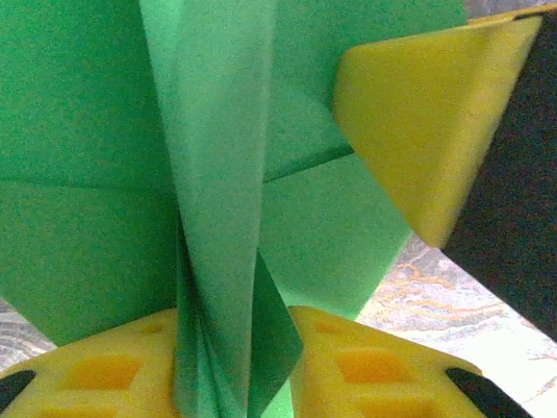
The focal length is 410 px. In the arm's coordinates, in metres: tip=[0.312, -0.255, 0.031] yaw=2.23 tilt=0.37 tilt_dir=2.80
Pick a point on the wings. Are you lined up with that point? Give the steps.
Wings: pixel (30, 81)
Where the gripper would land: (237, 329)
Offset right in the picture ≈ -0.039 m
Offset up in the picture ≈ 0.056 m
Picture right, in the arm's axes = (cos(yaw), sin(yaw)) = (cos(2.23), sin(2.23)) = (-0.612, 0.790)
Picture up, in the arm's axes = (-sin(yaw), cos(yaw)) = (-0.790, -0.612)
Move = offset right * picture right + offset up * picture up = -0.039 * (-0.612, 0.790) + 0.056 * (-0.790, -0.612) = (-0.020, -0.065) m
Goal = tip + move = (0.312, -0.255) + (-0.020, -0.065) = (0.292, -0.320) m
Length of the move = sqrt((-0.020)^2 + (-0.065)^2) = 0.068 m
Lined up (within 0.02 m)? 0.068 >= 0.02, so no
